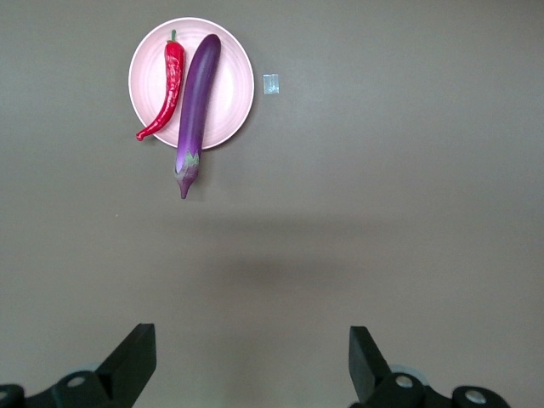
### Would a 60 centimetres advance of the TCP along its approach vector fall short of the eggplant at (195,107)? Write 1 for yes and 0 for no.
0

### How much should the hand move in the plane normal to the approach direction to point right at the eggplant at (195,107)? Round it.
Left: 0.11 metres, up: 0.18 metres.

